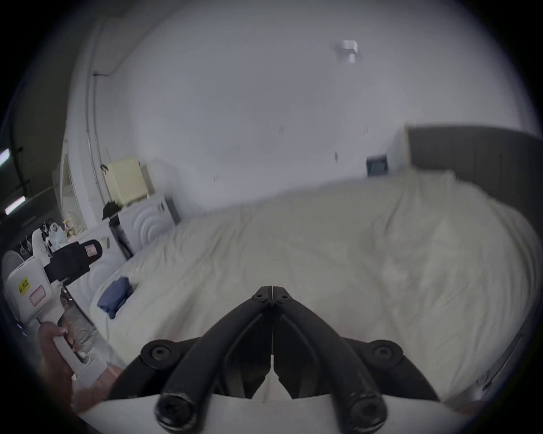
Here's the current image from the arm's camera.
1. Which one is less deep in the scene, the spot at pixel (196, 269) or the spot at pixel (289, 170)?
the spot at pixel (196, 269)
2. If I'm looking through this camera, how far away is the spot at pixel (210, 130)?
1154 mm
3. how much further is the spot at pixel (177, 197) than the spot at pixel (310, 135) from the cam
457 mm
